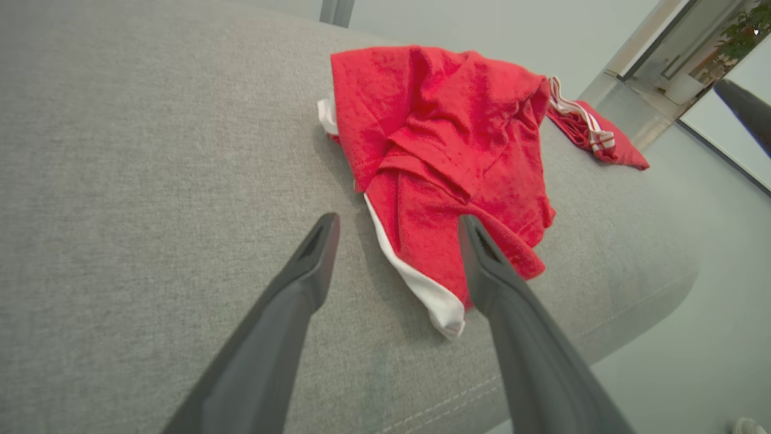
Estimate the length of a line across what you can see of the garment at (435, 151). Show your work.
True size ≈ 17.4 cm
Edge pixels: (431, 48), (443, 333)
Size in pixels = √((443 - 431)² + (333 - 48)²) = 285 px
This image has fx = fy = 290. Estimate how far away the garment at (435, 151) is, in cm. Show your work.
Depth = focal length · true size / size in pixels = 290 · 17.4 / 285 = 17.7 cm
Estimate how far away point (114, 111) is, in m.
0.17
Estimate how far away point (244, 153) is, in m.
0.19
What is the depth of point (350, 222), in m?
0.19
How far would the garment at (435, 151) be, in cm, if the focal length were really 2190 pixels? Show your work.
Depth = focal length · true size / size in pixels = 2190 · 17.4 / 285 = 133.7 cm
